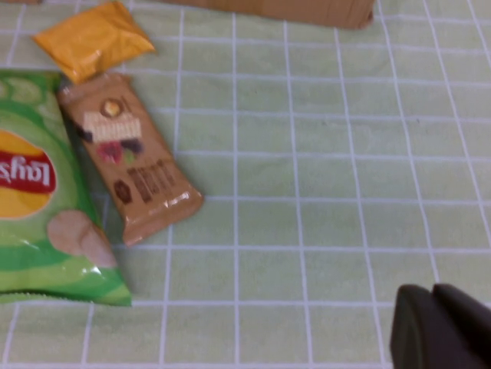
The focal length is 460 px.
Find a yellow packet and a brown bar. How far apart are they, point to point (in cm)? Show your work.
Yellow packet: at (93, 39), depth ≈ 38.3 cm
Brown bar: at (126, 157), depth ≈ 34.2 cm
Offset in the image plane ≈ 10.6 cm
Depth offset = 38.3 - 34.2 = 4.1 cm
Total distance = sqrt(offset in the image plane^2 + depth offset^2) = sqrt(10.6^2 + 4.1^2) = 11.4 cm
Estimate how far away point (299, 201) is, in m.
0.357
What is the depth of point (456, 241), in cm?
35.3
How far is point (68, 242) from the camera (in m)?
0.281
